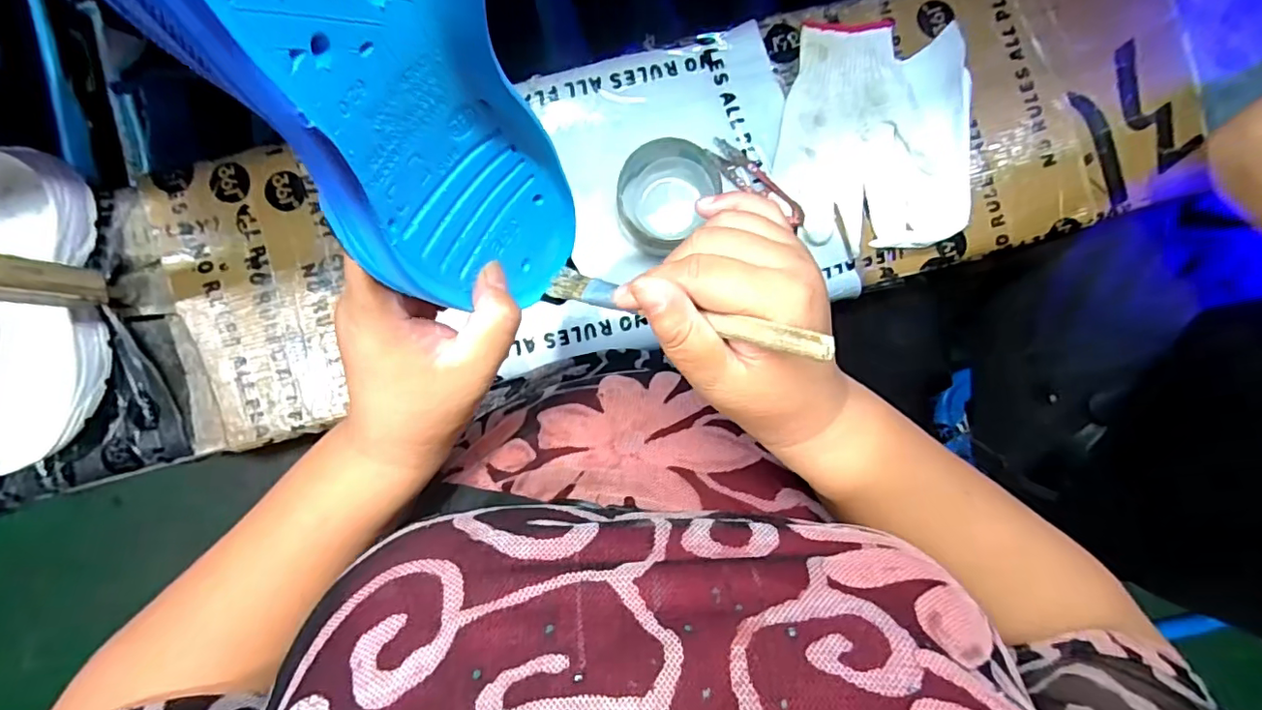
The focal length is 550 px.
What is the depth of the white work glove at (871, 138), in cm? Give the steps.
Edges: (859, 24), (859, 255)
Actual size ≈ 19.7 cm
Size in the image = 255 − 24 = 231 px
Distance from the camera = focal length × actual size ÷ size in the image = 550 × 19.7 ÷ 231 = 46.9 cm
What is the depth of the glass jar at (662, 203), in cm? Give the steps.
Edges: (666, 137), (665, 254)
Actual size ≈ 9.6 cm
Size in the image = √((666 − 665)² + (254 − 137)²) = 117 px
Distance from the camera = focal length × actual size ÷ size in the image = 550 × 9.6 ÷ 117 = 45.1 cm
